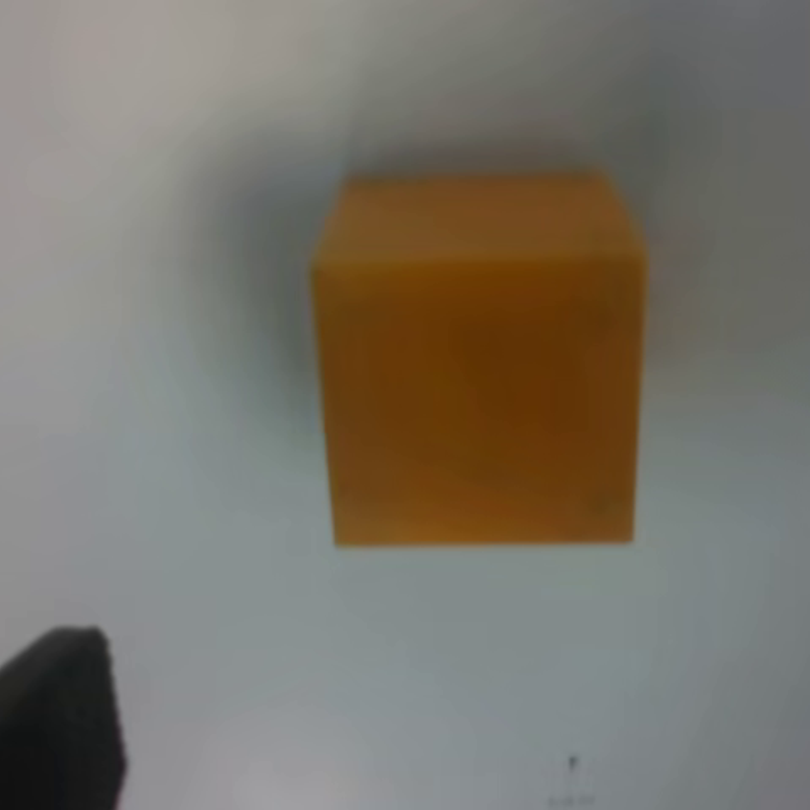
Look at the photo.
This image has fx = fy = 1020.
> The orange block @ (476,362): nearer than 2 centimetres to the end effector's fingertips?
no
